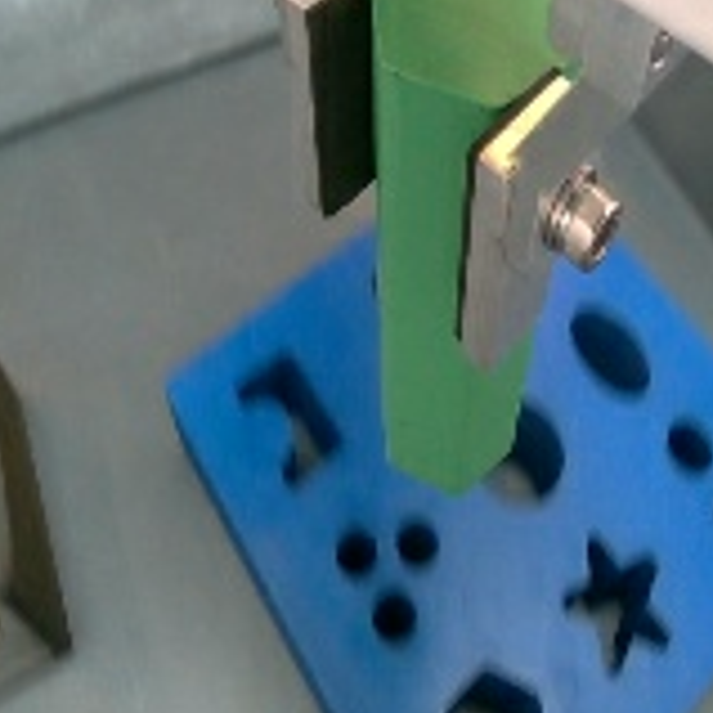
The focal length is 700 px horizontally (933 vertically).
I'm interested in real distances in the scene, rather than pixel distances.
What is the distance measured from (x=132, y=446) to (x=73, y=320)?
0.075m

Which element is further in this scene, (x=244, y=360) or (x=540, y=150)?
(x=244, y=360)

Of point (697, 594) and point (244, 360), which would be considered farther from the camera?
point (244, 360)

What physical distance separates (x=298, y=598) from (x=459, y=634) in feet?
0.224

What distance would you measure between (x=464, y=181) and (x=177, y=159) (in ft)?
1.220

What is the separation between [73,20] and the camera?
18.46 inches

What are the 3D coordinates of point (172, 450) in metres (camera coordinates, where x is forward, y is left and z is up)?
(0.378, 0.098, -0.038)

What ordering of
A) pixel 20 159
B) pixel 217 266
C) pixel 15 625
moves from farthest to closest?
pixel 20 159
pixel 217 266
pixel 15 625

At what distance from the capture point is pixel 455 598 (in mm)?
293

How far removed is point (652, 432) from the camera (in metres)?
0.325

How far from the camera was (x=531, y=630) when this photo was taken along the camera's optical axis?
28.7 centimetres

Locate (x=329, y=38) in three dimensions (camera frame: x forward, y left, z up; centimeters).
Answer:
(13.4, 0.5, 4.5)

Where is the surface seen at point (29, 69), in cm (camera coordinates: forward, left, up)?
(46.5, 21.3, 14.0)

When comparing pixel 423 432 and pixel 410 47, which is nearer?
pixel 410 47

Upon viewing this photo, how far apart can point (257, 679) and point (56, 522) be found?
0.402ft

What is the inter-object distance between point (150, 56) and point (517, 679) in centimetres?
38.5

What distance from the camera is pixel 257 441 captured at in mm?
323

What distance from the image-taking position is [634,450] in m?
0.321

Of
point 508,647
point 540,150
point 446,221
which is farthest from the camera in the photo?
point 508,647

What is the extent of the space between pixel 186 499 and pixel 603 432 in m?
0.211

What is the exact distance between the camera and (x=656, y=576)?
29.7 centimetres

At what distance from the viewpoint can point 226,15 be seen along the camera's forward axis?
1.626 ft

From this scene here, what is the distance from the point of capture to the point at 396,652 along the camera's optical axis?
284mm
